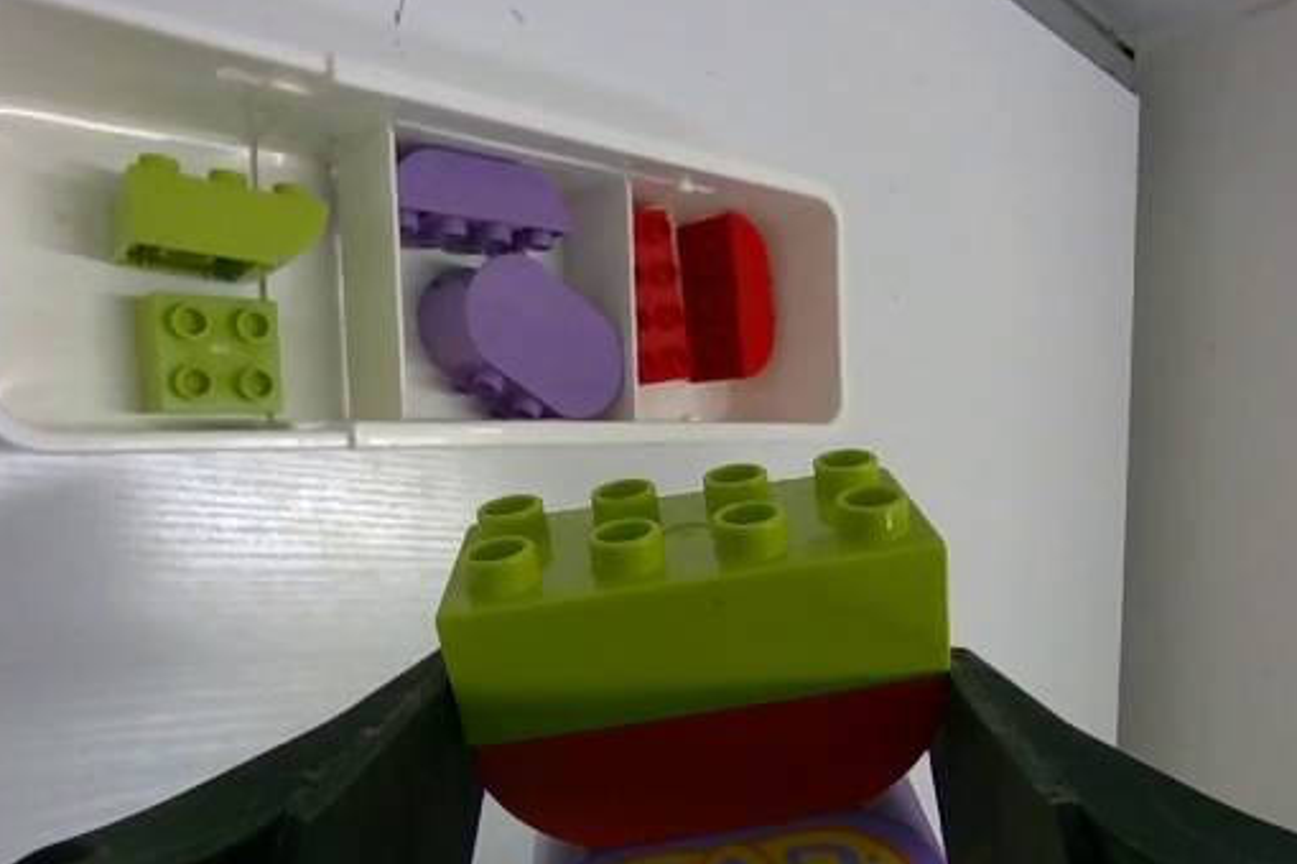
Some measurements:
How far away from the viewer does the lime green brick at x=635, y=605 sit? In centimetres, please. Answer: 12.1 cm
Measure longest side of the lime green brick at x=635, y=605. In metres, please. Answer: 0.062 m
